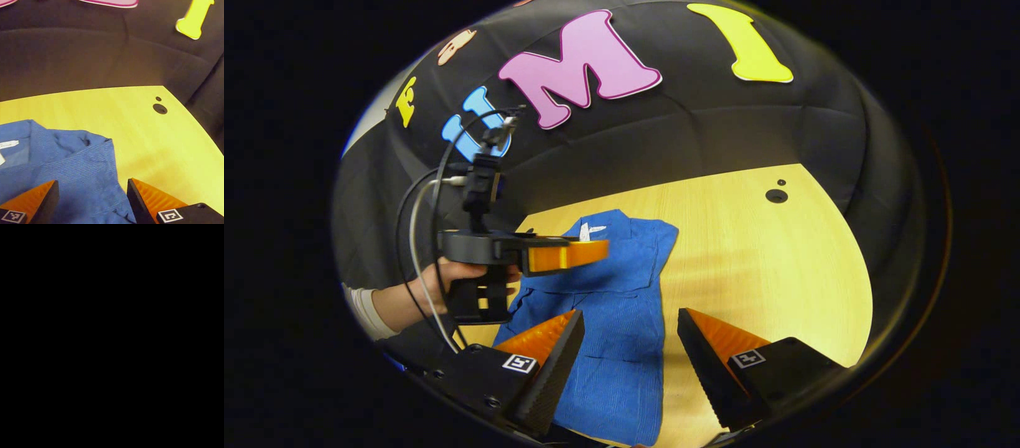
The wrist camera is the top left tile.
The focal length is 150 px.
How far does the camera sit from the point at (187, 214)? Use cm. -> about 6.2 cm
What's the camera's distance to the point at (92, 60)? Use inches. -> about 14.6 in
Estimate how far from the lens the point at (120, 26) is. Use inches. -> about 11.7 in
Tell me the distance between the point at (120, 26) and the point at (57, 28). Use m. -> about 0.139 m
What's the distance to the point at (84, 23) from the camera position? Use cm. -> about 27.2 cm
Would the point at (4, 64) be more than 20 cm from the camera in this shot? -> yes
